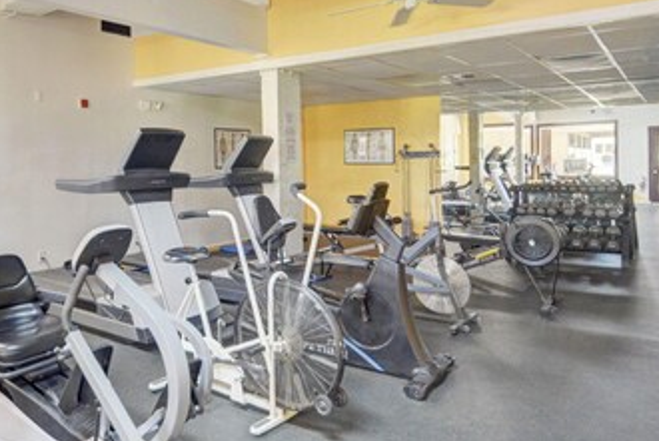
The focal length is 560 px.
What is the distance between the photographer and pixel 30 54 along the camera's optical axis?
19.5 feet

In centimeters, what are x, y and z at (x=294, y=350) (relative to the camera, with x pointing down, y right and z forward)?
(72, -23, 337)

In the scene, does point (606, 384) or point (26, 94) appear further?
point (26, 94)

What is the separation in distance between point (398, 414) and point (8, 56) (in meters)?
5.38

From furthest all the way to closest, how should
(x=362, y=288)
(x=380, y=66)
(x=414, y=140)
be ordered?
(x=414, y=140) → (x=380, y=66) → (x=362, y=288)

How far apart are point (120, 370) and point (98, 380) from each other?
6.51 ft

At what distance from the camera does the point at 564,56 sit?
21.4 feet

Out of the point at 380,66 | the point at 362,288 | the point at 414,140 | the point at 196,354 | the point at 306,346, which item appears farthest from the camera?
the point at 414,140

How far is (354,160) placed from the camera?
10.6m

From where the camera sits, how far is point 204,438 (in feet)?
10.1

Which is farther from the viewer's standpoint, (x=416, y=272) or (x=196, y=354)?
(x=416, y=272)

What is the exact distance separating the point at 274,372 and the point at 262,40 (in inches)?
163

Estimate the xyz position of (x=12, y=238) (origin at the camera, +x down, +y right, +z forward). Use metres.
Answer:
(0.23, -3.59, 5.93)

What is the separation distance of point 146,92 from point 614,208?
6136 millimetres

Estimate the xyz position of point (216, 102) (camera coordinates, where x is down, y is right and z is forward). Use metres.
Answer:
(-1.93, -1.86, 8.90)

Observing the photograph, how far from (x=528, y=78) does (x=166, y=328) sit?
7.16m

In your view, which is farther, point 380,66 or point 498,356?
point 380,66

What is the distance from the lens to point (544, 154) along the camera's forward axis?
57.1ft

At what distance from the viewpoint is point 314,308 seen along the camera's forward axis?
3.30 m

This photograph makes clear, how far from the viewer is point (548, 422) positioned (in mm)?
3582

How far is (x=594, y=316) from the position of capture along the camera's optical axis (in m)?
5.87

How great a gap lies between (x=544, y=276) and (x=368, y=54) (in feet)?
11.7

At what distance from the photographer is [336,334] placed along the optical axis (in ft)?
10.6
